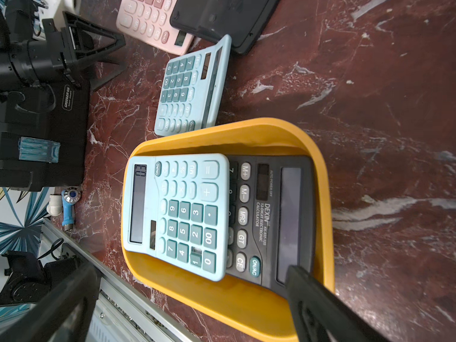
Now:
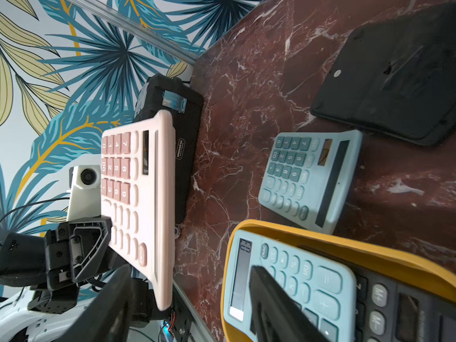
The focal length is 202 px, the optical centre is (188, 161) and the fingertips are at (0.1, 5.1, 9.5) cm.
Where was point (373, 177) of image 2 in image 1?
[242, 84]
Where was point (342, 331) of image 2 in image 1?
[220, 208]
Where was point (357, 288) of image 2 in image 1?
[230, 170]
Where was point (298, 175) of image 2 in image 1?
[186, 94]
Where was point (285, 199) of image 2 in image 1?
[177, 120]
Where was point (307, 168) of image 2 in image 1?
[193, 85]
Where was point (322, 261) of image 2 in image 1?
[204, 156]
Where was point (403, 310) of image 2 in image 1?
[260, 176]
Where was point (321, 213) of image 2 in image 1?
[204, 122]
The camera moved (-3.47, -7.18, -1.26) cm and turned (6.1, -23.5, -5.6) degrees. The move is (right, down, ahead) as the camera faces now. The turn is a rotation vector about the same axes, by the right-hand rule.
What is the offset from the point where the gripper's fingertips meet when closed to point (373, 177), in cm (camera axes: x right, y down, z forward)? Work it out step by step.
In image 1: (242, 84)
Lens distortion: small, but non-square pixels can throw off triangulation
Estimated depth ~ 23.0 cm
Right of the camera ~ 21.2 cm
Down from the camera ~ 1.7 cm
From the fingertips = (right, down, depth) - fingertips = (21.2, 1.7, 23.0) - (0.1, 5.1, 9.5) = (21.1, -3.4, 13.5) cm
Between the fingers? no
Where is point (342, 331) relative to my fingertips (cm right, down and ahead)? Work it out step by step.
In image 1: (220, 208)
Lens distortion: small, but non-square pixels can throw off triangulation
Estimated depth ~ 17.9 cm
Right of the camera ~ 13.7 cm
Down from the camera ~ 14.1 cm
From the fingertips = (right, down, depth) - fingertips = (13.7, 14.1, 17.9) - (0.1, 5.1, 9.5) = (13.6, 9.0, 8.4) cm
Between the fingers? no
